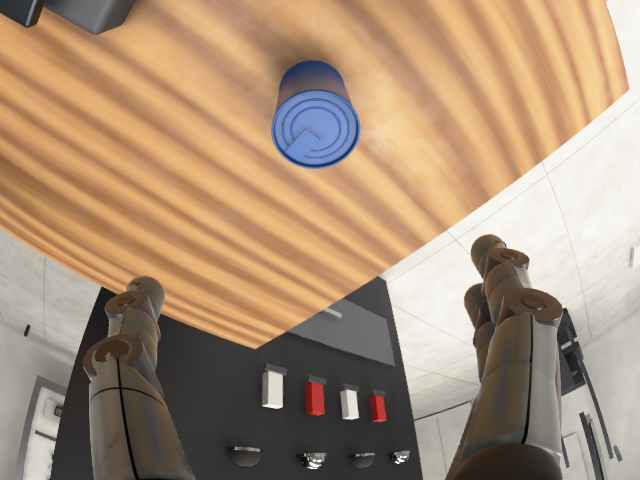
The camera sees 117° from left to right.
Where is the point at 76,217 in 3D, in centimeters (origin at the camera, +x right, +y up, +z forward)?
(-34.7, 3.2, 35.4)

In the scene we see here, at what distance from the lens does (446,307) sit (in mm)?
2045

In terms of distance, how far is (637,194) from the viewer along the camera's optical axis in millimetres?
1338

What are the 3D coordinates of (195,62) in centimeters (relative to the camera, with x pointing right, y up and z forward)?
(-11.3, 16.1, 23.9)

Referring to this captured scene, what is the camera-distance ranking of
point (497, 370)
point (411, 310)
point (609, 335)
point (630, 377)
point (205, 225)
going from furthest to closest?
point (609, 335)
point (630, 377)
point (411, 310)
point (205, 225)
point (497, 370)

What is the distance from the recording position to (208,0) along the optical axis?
0.652ft

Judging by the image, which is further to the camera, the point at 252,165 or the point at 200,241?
the point at 200,241

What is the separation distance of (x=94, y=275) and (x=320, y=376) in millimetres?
790

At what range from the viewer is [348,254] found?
1.434 ft

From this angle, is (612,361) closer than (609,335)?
Yes

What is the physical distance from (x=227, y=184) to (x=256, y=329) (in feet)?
1.106

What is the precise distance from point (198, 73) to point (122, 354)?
0.859ft

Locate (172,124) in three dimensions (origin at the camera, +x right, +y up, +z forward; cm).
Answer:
(-15.0, 11.7, 28.1)

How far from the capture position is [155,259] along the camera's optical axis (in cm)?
42.4

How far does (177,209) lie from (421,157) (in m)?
0.295

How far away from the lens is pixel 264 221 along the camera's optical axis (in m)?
0.384

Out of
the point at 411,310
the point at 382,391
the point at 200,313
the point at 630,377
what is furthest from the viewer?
the point at 630,377

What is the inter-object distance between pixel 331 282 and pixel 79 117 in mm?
412

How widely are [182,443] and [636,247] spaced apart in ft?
10.595

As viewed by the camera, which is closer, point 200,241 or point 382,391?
point 200,241

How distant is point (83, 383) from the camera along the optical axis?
1.597ft

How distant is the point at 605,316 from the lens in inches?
109.84

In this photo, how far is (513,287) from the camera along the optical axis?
7.8cm
